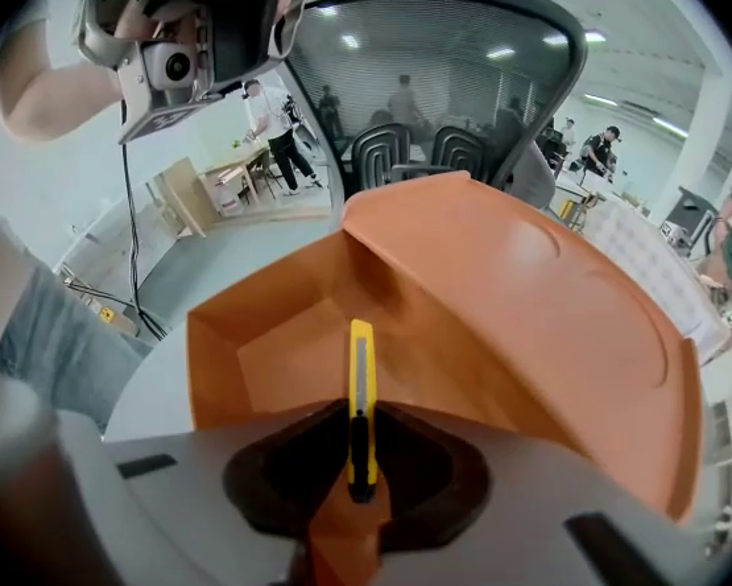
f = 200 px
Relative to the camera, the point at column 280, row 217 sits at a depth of 213.4 centimetres.
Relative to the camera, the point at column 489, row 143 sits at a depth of 30.9 centimetres.
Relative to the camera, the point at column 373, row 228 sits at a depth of 12.0 centimetres.
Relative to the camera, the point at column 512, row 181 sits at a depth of 44.7 centimetres.
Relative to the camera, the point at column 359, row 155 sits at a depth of 39.3 centimetres.
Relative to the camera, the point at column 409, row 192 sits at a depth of 13.5 centimetres.
